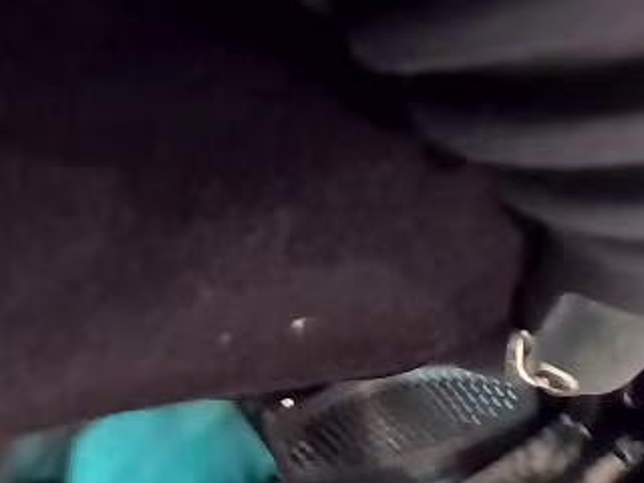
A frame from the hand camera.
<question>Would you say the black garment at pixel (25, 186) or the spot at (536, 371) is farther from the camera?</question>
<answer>the spot at (536, 371)</answer>
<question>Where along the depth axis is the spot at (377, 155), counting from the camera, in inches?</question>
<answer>3.1 in</answer>
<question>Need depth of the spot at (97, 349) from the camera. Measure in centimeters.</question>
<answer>7.2 cm</answer>
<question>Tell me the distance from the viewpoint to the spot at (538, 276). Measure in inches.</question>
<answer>3.3 in</answer>
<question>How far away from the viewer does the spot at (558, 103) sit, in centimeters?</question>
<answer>6.3 cm</answer>
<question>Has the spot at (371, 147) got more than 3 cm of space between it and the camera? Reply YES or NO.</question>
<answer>YES</answer>
